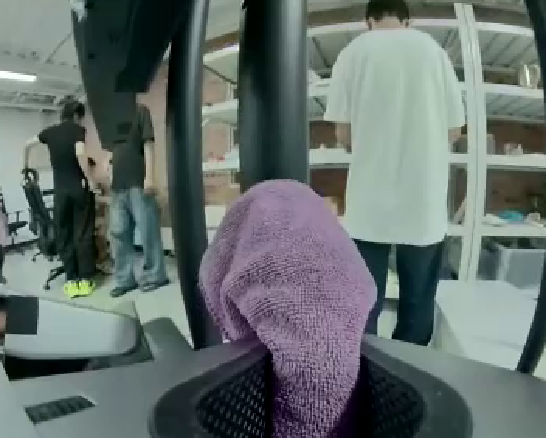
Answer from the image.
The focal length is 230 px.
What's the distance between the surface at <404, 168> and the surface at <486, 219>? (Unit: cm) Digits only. 101.0
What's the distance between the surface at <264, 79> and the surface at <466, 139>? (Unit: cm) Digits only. 171.7
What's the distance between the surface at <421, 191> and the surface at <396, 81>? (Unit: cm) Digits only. 33.9
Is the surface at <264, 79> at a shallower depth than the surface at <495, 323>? yes
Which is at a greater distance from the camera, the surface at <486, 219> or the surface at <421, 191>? surface at <486, 219>
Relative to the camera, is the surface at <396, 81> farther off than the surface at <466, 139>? no
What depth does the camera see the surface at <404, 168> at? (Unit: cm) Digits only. 59.4
